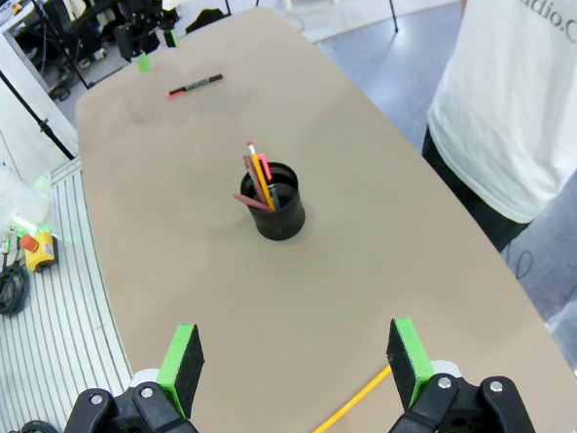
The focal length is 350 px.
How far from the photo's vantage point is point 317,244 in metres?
0.546

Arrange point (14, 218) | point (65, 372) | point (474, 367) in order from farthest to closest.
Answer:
point (14, 218), point (65, 372), point (474, 367)

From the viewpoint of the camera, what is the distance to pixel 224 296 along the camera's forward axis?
0.528 metres

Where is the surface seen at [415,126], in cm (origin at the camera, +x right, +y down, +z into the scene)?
(69.2, -49.7, 180.1)

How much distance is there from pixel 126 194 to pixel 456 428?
680 millimetres

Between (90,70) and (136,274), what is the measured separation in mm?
2799

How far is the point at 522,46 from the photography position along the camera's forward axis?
1.331 feet

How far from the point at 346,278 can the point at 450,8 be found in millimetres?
2842

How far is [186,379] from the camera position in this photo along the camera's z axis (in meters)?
0.113

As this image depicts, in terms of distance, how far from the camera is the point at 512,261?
1346 mm

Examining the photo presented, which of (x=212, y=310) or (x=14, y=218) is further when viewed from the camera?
(x=14, y=218)

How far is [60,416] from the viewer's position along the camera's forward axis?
1.893 feet

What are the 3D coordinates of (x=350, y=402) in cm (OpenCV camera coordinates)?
(8.5, 25.1, 42.9)

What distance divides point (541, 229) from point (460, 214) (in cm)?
125.8

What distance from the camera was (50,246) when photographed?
744 millimetres

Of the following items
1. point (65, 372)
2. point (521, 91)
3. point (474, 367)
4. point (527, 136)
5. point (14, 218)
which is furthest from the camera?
point (14, 218)

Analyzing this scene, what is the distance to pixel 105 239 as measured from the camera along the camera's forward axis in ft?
1.984

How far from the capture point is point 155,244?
0.585 metres

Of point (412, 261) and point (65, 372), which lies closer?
point (412, 261)

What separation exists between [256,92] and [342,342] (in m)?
0.524

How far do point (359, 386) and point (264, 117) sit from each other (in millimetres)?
515

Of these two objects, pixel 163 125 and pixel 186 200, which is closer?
pixel 186 200

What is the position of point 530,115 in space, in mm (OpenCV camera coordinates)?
(394, -169, 465)
